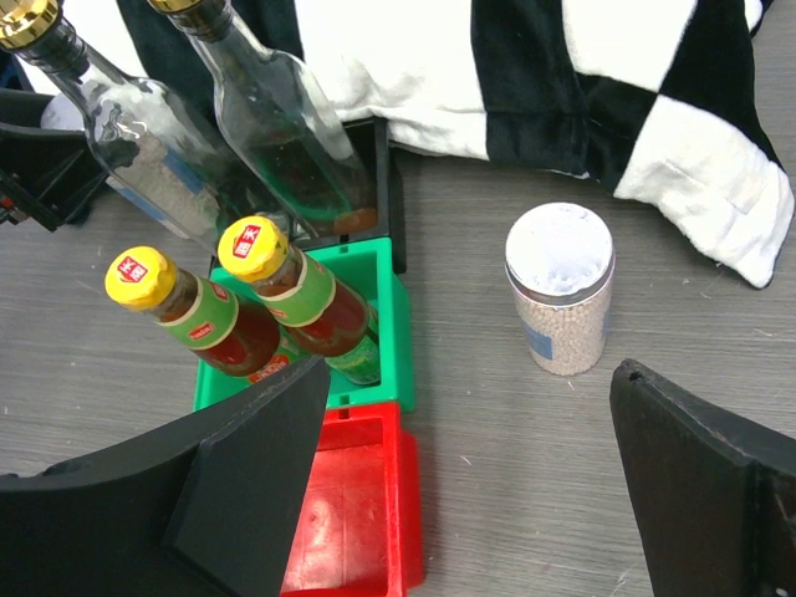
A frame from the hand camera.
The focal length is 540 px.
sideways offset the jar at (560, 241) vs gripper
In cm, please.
5 to the right
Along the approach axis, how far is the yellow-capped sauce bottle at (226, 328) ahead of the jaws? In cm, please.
11
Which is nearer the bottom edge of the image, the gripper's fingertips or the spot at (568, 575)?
the spot at (568, 575)
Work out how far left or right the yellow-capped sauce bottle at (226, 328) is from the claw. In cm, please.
14 to the left
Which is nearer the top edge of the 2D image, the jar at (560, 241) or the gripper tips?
the jar at (560, 241)
